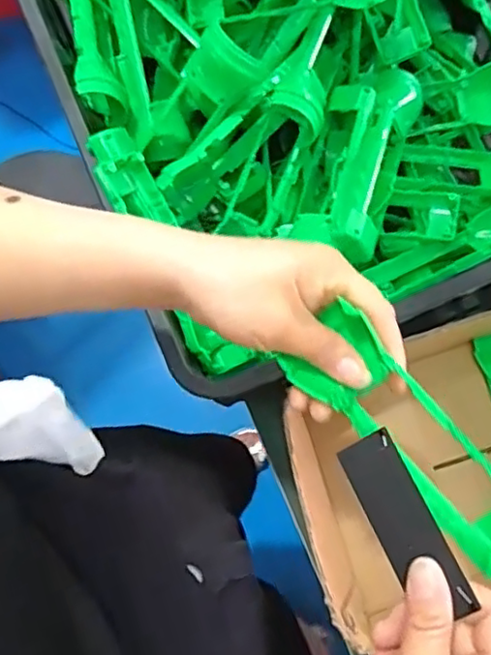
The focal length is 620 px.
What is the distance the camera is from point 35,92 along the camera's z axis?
1552mm

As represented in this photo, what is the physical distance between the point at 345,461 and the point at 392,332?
72mm

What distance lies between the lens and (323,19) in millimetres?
482

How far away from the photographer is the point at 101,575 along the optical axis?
37.9 cm

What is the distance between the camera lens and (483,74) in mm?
506

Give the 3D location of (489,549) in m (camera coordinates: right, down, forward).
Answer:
(0.132, 0.119, 0.315)

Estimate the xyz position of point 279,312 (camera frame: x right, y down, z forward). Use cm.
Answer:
(1.9, -0.7, 30.5)

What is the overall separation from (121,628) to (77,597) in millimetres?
47

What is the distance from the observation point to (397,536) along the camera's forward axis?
29.1 cm

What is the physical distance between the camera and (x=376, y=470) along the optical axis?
300 millimetres

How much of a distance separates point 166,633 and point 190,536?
65 mm

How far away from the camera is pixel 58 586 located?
0.33 m

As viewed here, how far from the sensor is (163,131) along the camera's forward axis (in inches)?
20.63

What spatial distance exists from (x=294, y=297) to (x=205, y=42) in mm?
262

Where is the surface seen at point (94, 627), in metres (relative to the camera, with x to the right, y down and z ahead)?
(-0.076, 0.159, 0.338)

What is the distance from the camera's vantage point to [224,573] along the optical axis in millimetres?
424

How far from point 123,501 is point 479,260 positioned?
1.035 feet
